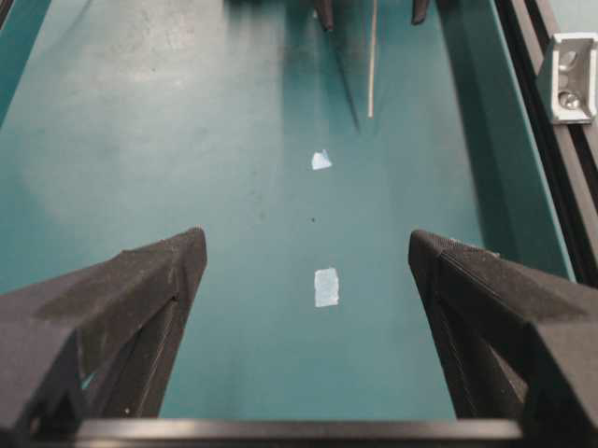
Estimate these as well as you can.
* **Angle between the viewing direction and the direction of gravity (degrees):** 35
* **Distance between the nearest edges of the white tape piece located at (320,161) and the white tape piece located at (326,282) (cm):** 5.8
